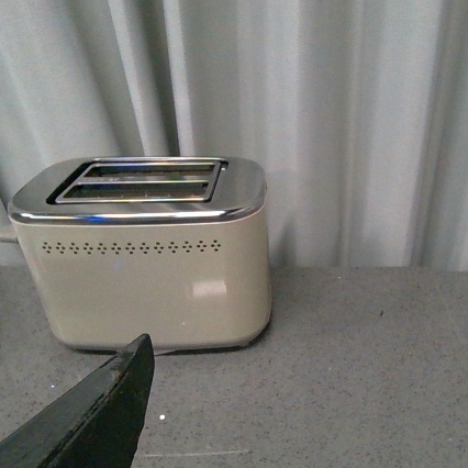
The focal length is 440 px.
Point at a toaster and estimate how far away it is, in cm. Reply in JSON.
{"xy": [149, 245], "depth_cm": 40.8}
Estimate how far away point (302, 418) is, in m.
0.415
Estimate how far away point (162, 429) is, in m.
0.406
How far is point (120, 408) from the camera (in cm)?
8.2
